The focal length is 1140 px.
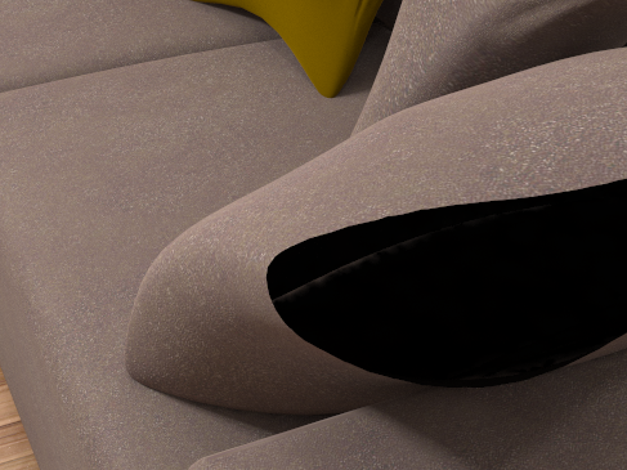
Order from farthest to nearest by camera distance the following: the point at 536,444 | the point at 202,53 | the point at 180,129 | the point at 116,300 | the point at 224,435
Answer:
the point at 202,53 → the point at 180,129 → the point at 116,300 → the point at 224,435 → the point at 536,444

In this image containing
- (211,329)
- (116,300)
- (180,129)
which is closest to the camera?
(211,329)

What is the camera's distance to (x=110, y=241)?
4.82 feet

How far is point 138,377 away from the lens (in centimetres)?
126

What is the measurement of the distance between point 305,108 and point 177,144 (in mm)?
215

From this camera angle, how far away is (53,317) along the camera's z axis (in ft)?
4.49

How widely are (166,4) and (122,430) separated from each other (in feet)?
3.35

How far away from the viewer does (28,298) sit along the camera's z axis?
1.42 meters

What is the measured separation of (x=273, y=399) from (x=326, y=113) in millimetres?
664

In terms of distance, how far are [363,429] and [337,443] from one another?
0.03m

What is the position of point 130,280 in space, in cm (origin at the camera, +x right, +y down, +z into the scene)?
(-23, 6, 141)

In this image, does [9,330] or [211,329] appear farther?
[9,330]

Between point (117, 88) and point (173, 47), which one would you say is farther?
point (173, 47)

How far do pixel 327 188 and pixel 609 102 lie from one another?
0.25 m

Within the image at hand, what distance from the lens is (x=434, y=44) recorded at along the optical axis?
1.34 metres

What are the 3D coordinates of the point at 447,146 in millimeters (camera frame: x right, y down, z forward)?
(110, -73, 964)

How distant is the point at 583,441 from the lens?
95 cm

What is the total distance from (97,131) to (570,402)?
927 millimetres

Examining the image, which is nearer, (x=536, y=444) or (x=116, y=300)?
(x=536, y=444)

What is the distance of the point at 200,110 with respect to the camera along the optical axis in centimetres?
173

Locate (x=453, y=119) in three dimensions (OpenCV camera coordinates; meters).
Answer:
(0.12, -0.10, 1.02)

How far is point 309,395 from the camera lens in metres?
1.12

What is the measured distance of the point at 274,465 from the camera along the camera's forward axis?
36.0 inches
